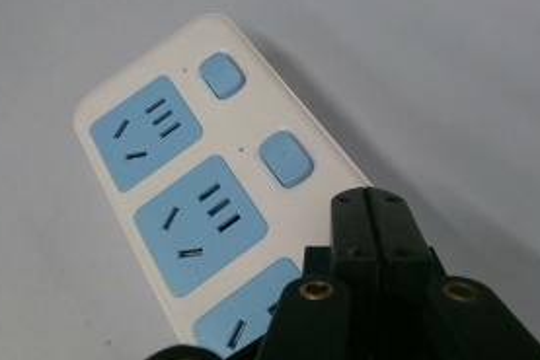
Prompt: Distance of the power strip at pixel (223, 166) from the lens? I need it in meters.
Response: 0.133 meters.

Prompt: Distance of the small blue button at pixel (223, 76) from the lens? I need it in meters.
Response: 0.144 meters.

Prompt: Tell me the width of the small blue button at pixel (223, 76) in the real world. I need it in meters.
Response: 0.011 meters.

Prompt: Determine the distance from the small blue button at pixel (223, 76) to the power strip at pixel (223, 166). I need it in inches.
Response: 1.3 inches.

